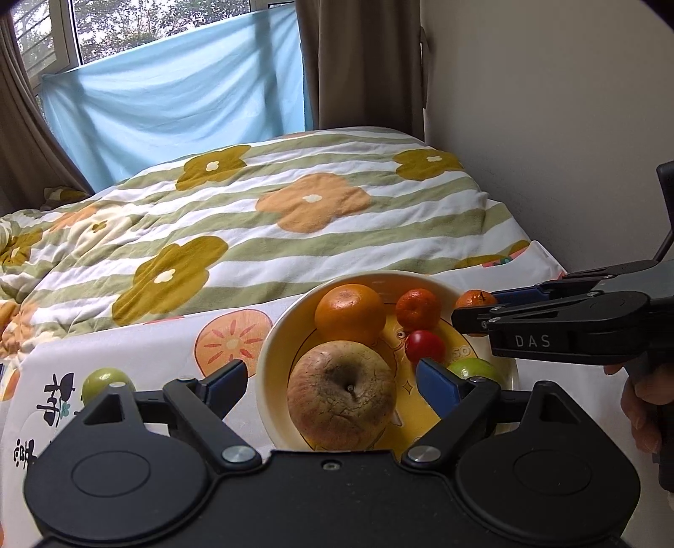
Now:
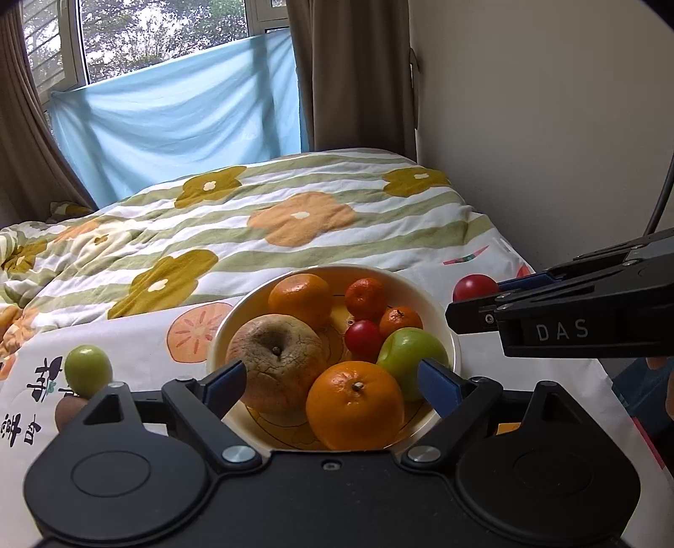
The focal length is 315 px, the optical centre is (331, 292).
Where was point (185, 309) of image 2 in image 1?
[211, 316]
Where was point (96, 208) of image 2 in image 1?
[92, 191]
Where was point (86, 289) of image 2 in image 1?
[87, 281]
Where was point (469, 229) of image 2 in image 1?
[486, 217]
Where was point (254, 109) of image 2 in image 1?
[256, 86]
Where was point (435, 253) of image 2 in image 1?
[454, 243]
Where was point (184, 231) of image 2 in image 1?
[189, 216]
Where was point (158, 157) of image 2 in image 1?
[156, 136]
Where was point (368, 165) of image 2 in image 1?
[378, 146]
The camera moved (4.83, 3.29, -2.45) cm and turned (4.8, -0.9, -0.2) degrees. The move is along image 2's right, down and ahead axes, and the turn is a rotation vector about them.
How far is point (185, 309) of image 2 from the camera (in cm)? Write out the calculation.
Match in image 1: (211, 316)
Lens distortion: too large to triangulate
Depth by eye ≈ 33.8 cm
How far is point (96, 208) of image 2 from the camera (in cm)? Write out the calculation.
Match in image 1: (92, 191)
Lens distortion: too large to triangulate
Depth by eye ≈ 132.3 cm
